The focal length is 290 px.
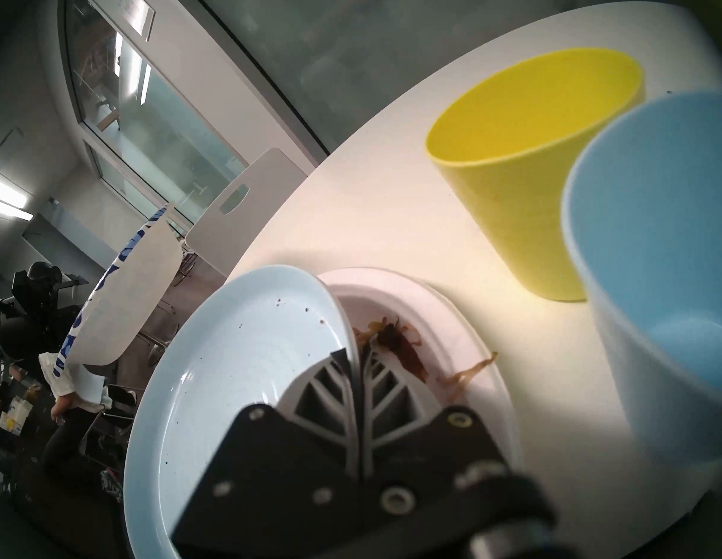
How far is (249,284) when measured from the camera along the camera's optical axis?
21.6cm

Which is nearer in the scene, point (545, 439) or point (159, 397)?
point (545, 439)

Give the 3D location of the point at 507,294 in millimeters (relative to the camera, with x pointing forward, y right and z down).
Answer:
(143, 74, 8)

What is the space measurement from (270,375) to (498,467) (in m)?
0.157

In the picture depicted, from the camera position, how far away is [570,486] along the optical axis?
8.0cm

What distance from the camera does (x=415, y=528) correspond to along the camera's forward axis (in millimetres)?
43

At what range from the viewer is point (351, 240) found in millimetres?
284

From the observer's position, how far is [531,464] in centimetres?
9.1

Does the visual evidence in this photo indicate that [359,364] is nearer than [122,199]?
Yes

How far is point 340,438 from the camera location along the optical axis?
7.4 cm

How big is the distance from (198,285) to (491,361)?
422.7 centimetres

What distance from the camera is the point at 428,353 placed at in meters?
0.137

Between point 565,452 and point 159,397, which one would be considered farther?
point 159,397

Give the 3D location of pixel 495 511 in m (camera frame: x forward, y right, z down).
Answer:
(0.045, 0.024, 0.042)

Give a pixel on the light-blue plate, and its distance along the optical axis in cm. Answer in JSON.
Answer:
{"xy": [244, 372], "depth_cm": 19.9}

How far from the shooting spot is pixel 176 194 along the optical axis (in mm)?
3133

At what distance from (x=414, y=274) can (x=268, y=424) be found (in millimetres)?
145

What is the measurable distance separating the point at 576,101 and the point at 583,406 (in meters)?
0.115
